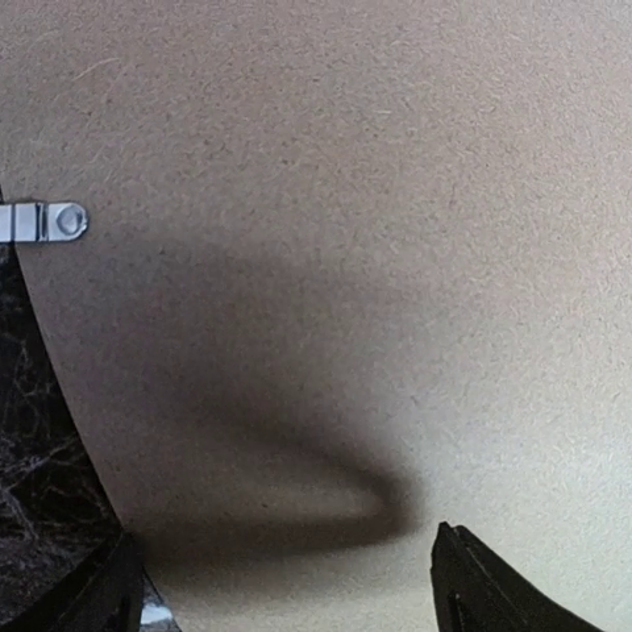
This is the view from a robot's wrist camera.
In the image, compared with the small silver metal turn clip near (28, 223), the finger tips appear lower.
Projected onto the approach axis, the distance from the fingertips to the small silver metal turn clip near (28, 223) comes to 2.0 cm.
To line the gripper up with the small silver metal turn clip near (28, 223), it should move 5.4 cm to the left and 7.1 cm up.
